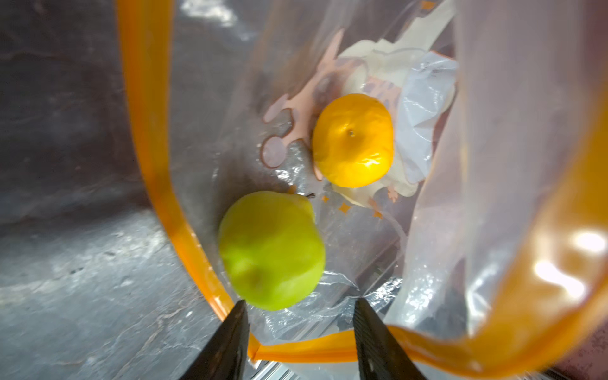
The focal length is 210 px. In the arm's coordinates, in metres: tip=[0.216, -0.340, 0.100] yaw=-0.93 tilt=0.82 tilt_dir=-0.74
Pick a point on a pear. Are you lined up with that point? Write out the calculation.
Pear: at (271, 250)
Where the gripper would land if it went straight down: (238, 256)
Error right in the picture ≈ 0.014 m
Error up in the picture ≈ 0.004 m
Picture right, in the arm's axes = (cos(yaw), sin(yaw)) = (cos(-0.93), sin(-0.93)) = (0.598, -0.802)
Picture up, in the arm's axes = (-sin(yaw), cos(yaw)) = (0.802, 0.598)
Move = error right · picture right + error up · picture up = 0.014 · (0.598, -0.802) + 0.004 · (0.802, 0.598) = (0.012, -0.009) m
Target = tip + move = (0.216, -0.340) + (0.012, -0.009) = (0.228, -0.349) m
Length of the move = √(0.012² + (-0.009)²) = 0.015 m
Lined up (within 0.02 m)? 0.015 < 0.02, so yes
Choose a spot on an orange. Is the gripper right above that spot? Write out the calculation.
Orange: at (353, 139)
Where the gripper would land if it went straight down: (238, 256)
Error right in the picture ≈ 0.106 m
Error up in the picture ≈ 0.057 m
Picture right, in the arm's axes = (cos(yaw), sin(yaw)) = (cos(-0.93), sin(-0.93)) = (0.598, -0.802)
Picture up, in the arm's axes = (-sin(yaw), cos(yaw)) = (0.802, 0.598)
Move = error right · picture right + error up · picture up = 0.106 · (0.598, -0.802) + 0.057 · (0.802, 0.598) = (0.109, -0.051) m
Target = tip + move = (0.216, -0.340) + (0.109, -0.051) = (0.325, -0.391) m
Length of the move = √(0.109² + (-0.051)²) = 0.120 m
Lined up (within 0.02 m)? 0.120 ≥ 0.02, so no
